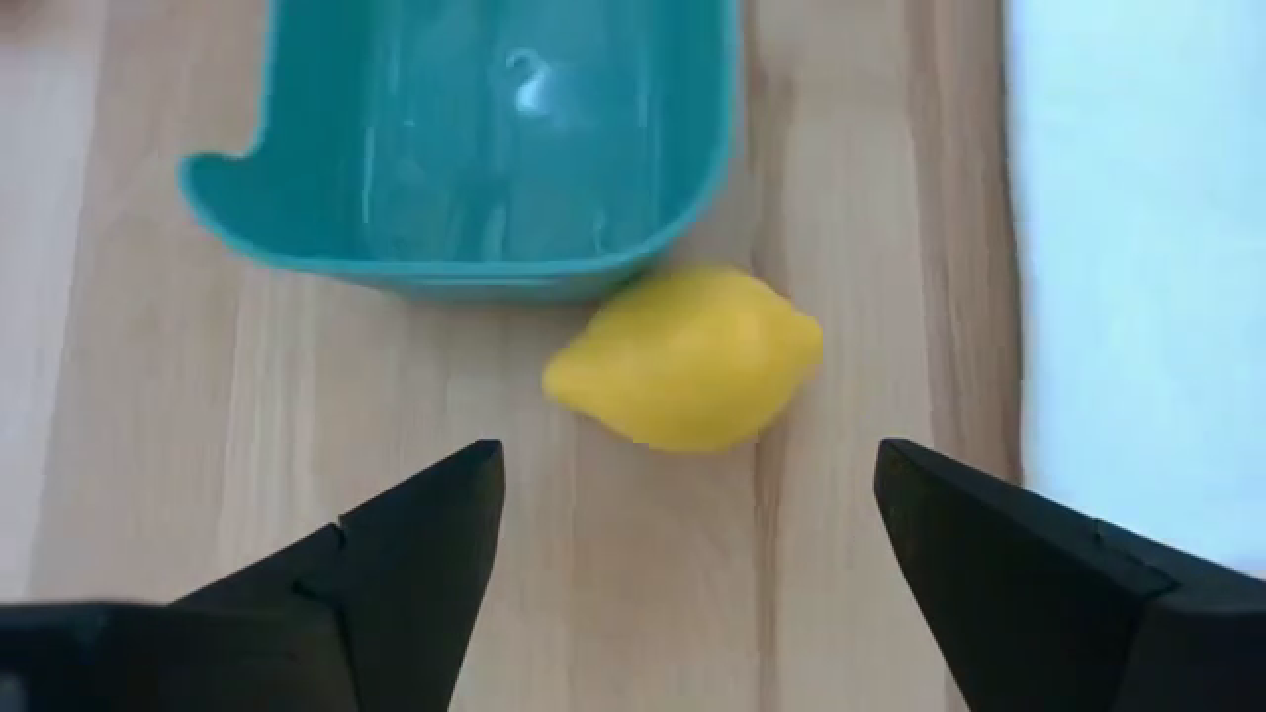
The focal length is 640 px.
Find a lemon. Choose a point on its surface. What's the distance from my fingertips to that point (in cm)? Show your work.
Where the fingertips would meet: at (697, 475), depth ≈ 11.0 cm
Lemon: at (693, 356), depth ≈ 12.8 cm
Ahead = object depth − fingertip depth = 12.8 − 11.0 = 1.8 cm
Right of the fingertips ≈ 0.1 cm
Down from the fingertips ≈ -2.0 cm
Total distance = √(ahead² + right² + down²) = √(1.8² + 0.1² + (-2.0)²) = 2.7 cm
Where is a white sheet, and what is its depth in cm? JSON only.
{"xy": [1136, 72], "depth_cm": 16.9}
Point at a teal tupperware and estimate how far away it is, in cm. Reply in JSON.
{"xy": [485, 161], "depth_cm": 17.4}
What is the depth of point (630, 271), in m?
0.126
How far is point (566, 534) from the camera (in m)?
0.162
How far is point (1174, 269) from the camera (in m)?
0.160
